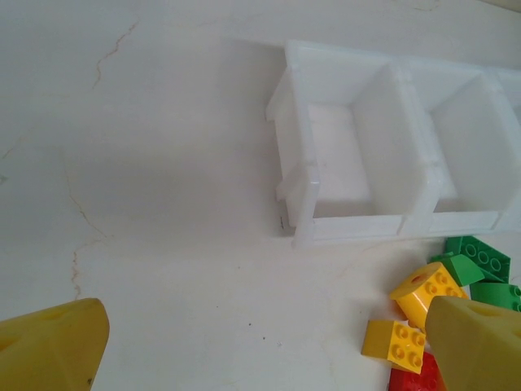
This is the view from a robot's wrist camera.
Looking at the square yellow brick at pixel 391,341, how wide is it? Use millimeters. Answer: 31 mm
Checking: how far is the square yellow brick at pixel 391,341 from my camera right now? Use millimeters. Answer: 256 mm
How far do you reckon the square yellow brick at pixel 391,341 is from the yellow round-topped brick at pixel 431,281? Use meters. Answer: 0.069 m
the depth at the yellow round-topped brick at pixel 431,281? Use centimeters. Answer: 28.5 cm
